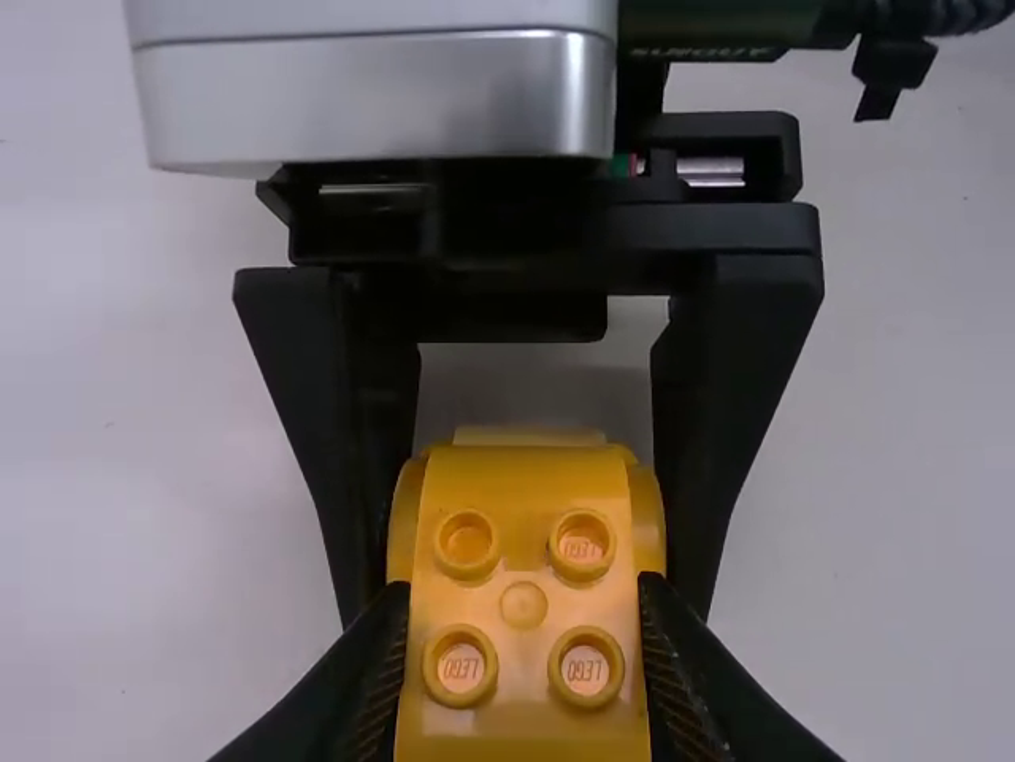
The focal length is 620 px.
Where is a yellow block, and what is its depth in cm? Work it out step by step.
Pixel: (524, 535)
Endpoints: (411, 596), (636, 596)
Size in pixels = 636 - 411 = 225 px
Real size: about 3.1 cm
Distance from the camera = focal length * real size / size in pixels = 620 * 3.1 / 225 = 8.5 cm
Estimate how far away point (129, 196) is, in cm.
22.2
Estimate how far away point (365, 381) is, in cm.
11.3
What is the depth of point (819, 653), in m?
0.139
